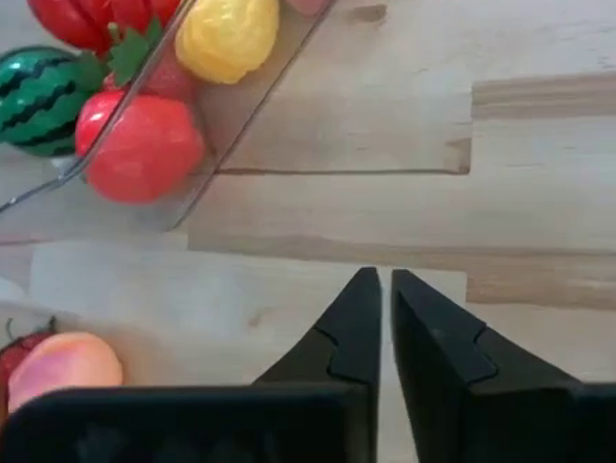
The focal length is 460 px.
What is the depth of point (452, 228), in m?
0.208
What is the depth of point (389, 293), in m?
0.098
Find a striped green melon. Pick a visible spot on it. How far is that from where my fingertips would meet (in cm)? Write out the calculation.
Where the fingertips would meet: at (397, 288), depth ≈ 10.9 cm
Striped green melon: at (36, 88), depth ≈ 24.1 cm
Forward = object depth - fingertip depth = 24.1 - 10.9 = 13.2 cm
Right of the fingertips ≈ -17.9 cm
Down from the fingertips ≈ -8.4 cm
Straight-line distance = √(forward² + right² + down²) = √(13.2² + (-17.9)² + (-8.4)²) = 23.8 cm
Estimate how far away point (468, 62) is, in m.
0.212
